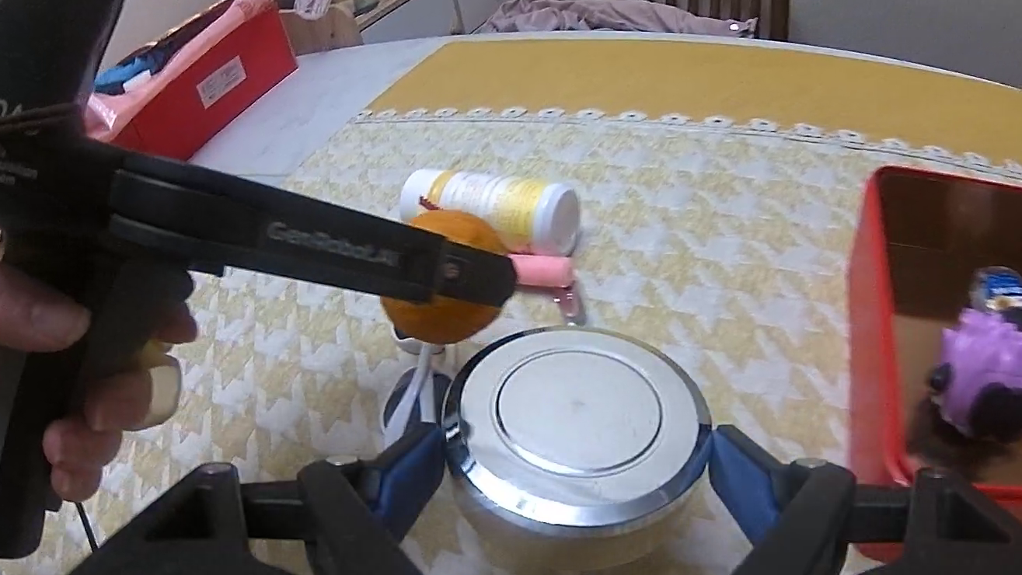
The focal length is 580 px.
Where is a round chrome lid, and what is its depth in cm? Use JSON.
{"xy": [572, 430], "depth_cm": 13.0}
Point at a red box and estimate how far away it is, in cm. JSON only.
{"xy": [926, 230], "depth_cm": 28.4}
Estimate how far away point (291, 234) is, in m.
0.117
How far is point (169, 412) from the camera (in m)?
0.158
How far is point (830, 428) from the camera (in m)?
0.240
